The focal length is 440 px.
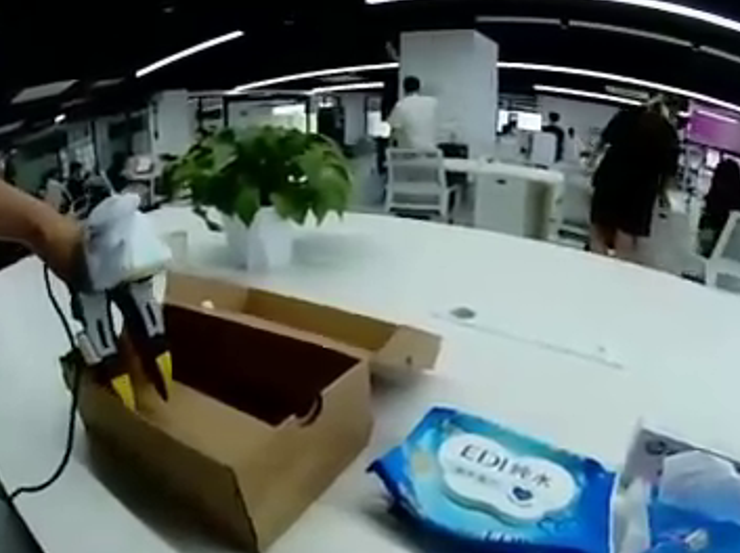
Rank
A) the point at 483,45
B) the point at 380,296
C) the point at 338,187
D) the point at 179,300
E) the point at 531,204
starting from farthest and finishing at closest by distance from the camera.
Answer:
the point at 483,45 > the point at 531,204 > the point at 338,187 > the point at 380,296 > the point at 179,300

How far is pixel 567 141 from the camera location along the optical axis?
5.51m

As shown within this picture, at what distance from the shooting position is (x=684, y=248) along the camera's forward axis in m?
2.50

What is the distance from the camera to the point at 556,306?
0.70 metres

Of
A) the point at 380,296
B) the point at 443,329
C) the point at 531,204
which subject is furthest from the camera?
the point at 531,204

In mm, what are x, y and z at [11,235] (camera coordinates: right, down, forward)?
(-329, -62, 316)

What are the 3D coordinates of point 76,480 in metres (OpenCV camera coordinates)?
(-0.284, 0.176, 0.323)

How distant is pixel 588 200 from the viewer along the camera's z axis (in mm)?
2911

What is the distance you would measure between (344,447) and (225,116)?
20.562 feet

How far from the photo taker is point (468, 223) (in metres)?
3.65

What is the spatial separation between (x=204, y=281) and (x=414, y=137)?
4386 millimetres

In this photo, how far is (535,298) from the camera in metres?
0.73

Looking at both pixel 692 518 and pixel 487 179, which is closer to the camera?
pixel 692 518

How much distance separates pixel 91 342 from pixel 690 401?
660mm

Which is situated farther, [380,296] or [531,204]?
[531,204]

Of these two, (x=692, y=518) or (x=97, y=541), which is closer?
(x=692, y=518)

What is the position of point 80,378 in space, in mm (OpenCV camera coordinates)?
(-276, 80, 351)

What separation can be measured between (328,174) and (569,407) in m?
0.62

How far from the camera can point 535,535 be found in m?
0.24

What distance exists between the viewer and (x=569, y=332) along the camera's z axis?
0.61 m

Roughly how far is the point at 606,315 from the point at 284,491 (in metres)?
0.62

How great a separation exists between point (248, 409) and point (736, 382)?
662mm

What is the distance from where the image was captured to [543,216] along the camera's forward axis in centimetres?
335.7
